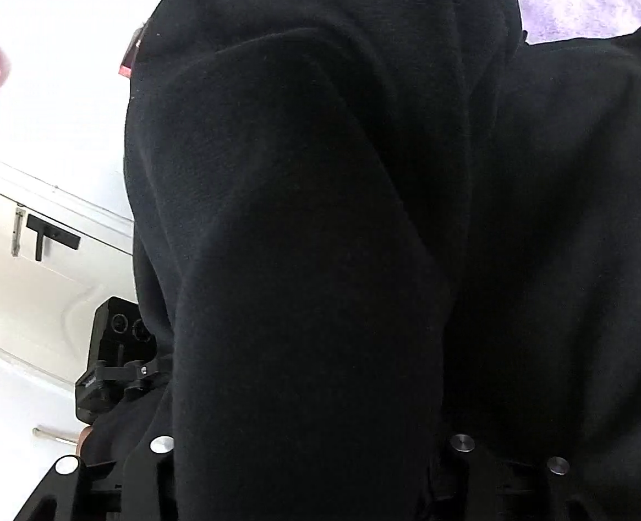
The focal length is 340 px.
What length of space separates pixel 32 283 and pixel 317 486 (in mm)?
1327

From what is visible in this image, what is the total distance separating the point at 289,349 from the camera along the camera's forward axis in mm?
62

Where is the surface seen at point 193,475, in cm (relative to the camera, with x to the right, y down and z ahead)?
(-2.6, 4.4, 5.6)

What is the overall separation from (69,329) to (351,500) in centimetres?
140.0

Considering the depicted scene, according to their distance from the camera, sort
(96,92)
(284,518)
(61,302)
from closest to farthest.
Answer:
(284,518)
(96,92)
(61,302)

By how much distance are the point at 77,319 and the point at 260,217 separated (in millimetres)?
1325

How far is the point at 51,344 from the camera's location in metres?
1.05

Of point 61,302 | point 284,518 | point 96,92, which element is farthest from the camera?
point 61,302

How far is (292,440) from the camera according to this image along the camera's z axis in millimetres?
57

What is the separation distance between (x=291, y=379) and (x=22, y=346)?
1.61 m

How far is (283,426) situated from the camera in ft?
0.19

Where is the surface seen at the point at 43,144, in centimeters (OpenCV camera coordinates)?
(-76.6, -35.5, 68.2)

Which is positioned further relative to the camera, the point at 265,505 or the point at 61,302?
the point at 61,302

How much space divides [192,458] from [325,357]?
0.04m

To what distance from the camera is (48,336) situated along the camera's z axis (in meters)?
1.03

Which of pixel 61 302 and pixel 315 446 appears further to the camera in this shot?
pixel 61 302

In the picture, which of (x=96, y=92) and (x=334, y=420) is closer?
(x=334, y=420)

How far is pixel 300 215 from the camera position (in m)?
0.07

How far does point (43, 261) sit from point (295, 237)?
122.2 centimetres

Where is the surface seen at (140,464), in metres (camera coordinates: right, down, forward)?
(-0.047, 0.052, 0.068)

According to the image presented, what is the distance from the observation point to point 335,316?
65mm

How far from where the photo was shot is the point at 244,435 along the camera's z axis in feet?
0.19

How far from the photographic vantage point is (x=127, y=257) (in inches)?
37.40
